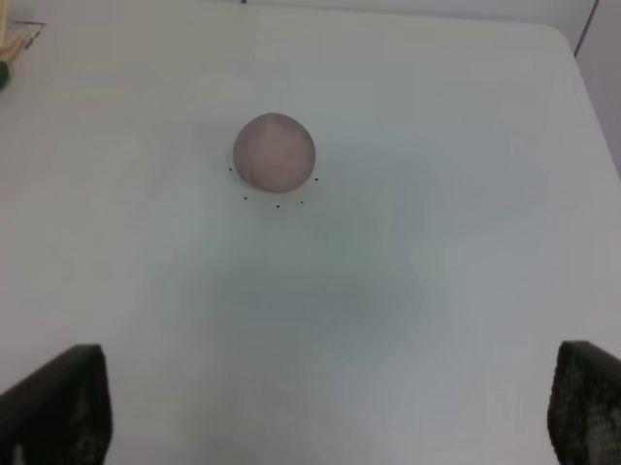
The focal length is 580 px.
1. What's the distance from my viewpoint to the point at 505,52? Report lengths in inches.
25.0 inches
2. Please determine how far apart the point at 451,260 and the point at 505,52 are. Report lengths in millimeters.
298 millimeters
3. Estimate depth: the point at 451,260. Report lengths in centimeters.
45.6 centimeters
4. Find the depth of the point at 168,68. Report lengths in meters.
0.622 meters
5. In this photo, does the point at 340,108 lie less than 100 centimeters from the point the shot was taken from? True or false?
True
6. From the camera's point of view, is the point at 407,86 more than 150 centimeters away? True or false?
False
